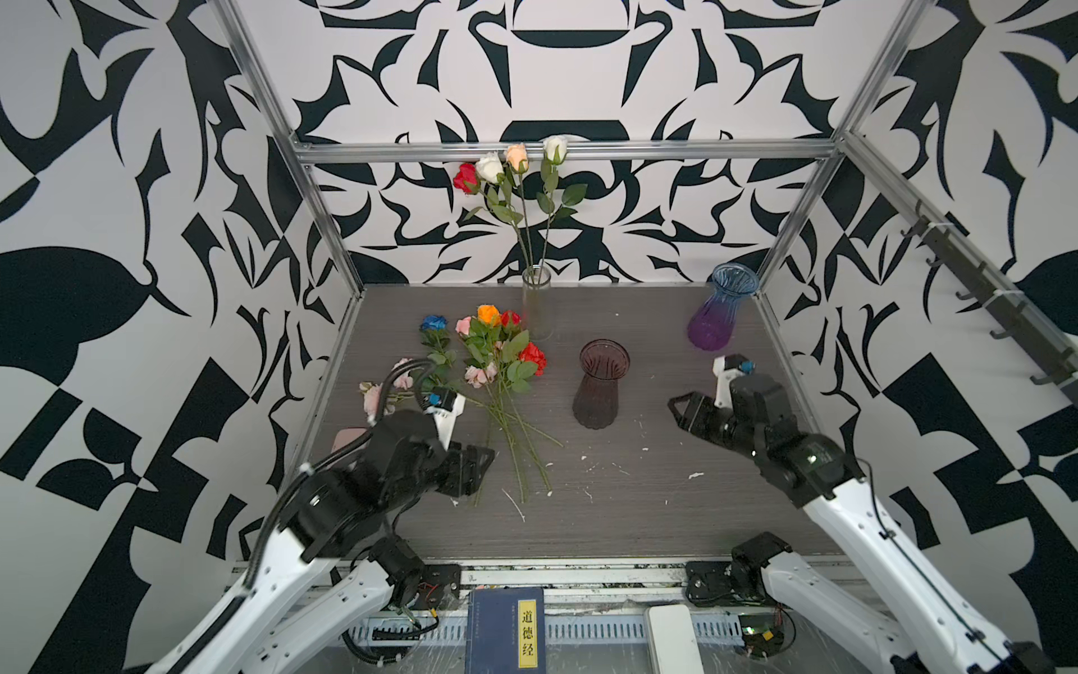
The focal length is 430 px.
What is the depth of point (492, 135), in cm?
94.8
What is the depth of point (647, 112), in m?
0.914
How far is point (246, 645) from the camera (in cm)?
42.1
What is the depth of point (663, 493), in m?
0.866
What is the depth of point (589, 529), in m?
0.821
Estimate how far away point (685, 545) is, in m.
0.803
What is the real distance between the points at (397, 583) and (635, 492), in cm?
47.5
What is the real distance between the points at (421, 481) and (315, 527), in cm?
13.6
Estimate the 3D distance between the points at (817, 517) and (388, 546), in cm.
60.5
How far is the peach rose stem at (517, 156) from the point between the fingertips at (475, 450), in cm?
59.2
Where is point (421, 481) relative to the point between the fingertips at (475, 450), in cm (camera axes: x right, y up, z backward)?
-4.8, 0.2, 14.4
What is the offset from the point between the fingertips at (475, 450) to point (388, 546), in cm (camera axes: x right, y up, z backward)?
-13.5, -14.6, 2.2
